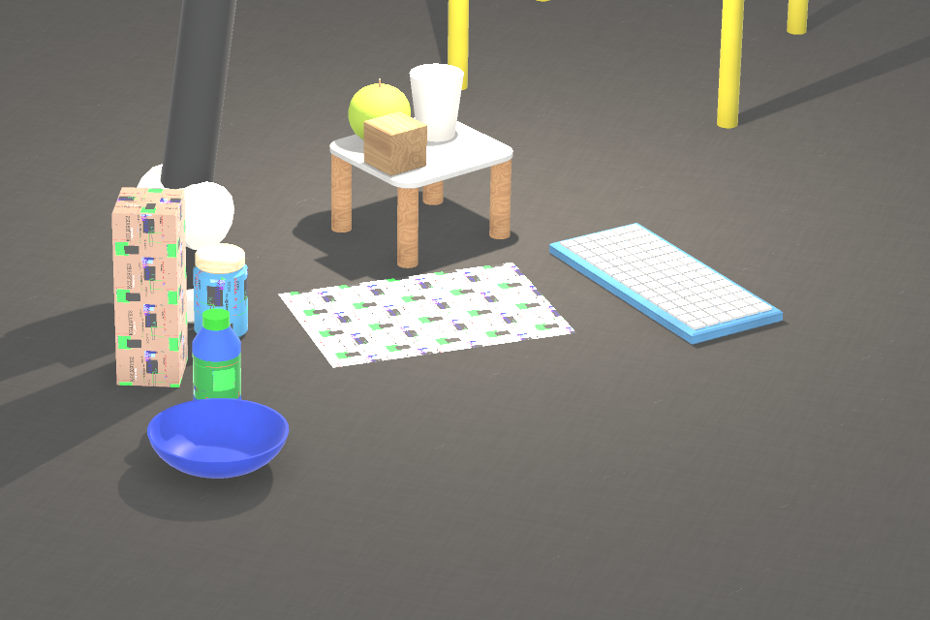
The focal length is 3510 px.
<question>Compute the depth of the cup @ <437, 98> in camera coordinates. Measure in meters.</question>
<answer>4.27</answer>
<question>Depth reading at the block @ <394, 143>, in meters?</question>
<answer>4.18</answer>
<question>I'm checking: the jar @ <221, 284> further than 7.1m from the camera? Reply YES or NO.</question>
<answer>NO.</answer>
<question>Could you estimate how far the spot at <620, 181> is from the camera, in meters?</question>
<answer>4.49</answer>
